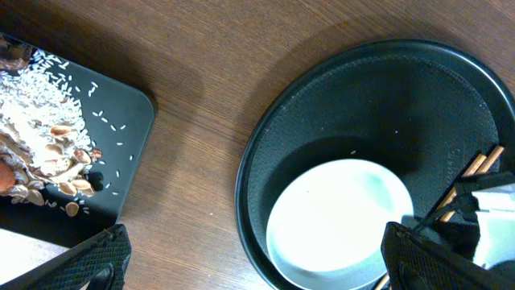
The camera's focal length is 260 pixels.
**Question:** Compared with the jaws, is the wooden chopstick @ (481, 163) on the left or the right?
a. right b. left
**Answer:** a

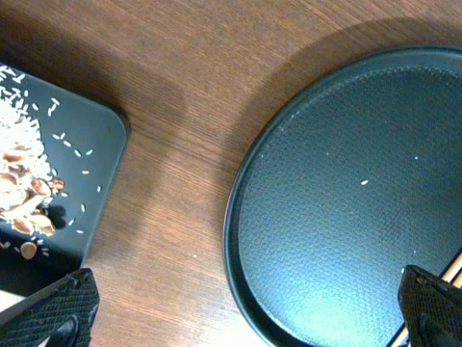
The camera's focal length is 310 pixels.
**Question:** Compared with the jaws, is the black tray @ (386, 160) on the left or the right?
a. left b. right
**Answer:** b

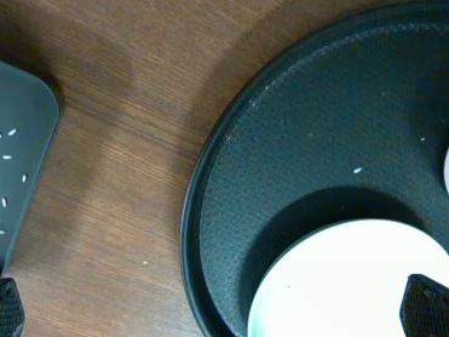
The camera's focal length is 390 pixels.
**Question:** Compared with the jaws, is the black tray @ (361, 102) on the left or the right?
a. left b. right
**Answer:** b

